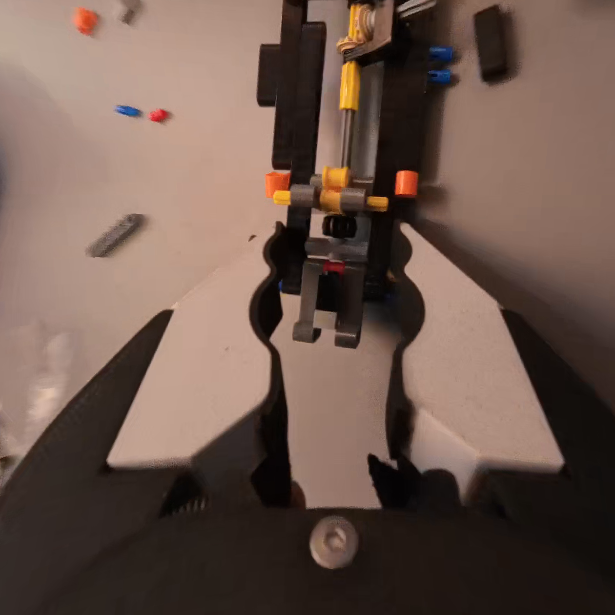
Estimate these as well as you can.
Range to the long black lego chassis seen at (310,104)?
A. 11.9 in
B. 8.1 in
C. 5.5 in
C.
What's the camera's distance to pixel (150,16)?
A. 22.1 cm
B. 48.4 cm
A.
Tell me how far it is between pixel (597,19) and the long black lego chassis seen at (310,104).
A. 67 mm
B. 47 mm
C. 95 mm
C.
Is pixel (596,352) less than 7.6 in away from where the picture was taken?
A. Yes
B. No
A.
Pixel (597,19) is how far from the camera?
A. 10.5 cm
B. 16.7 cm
A.
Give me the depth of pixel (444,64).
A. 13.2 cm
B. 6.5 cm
A.
